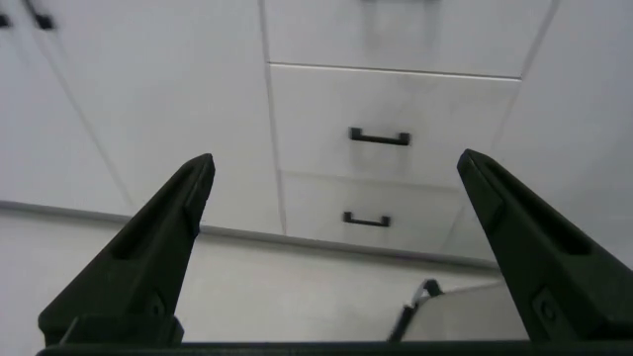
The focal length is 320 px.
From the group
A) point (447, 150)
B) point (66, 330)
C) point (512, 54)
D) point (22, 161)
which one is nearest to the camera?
point (66, 330)

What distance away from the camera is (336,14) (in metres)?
0.43

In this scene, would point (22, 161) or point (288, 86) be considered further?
point (22, 161)

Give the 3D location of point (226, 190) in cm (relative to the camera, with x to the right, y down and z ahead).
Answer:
(-18.8, 1.4, 69.5)

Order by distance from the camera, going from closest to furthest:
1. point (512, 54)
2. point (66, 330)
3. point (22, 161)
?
1. point (66, 330)
2. point (512, 54)
3. point (22, 161)

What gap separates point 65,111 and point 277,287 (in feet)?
1.91

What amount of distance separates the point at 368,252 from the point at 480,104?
0.48 metres

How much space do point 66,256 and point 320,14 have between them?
894mm

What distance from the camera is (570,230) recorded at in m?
0.08

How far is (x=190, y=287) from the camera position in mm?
803

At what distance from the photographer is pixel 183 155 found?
2.122 feet

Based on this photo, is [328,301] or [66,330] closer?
[66,330]

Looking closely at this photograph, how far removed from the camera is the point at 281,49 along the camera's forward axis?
47.3 cm

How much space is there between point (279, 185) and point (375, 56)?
1.052ft

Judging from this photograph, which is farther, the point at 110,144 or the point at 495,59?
the point at 110,144

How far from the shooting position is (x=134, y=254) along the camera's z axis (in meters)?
0.08

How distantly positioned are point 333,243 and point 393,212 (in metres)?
0.20

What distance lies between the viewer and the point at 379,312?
76.4 cm

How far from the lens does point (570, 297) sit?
2.82 inches

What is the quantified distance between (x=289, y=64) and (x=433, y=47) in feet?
0.69

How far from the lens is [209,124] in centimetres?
58.3

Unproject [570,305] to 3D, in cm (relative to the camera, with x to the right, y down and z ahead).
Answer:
(5.8, 2.7, 7.2)

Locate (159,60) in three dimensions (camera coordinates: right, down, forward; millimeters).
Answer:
(-247, -197, 510)
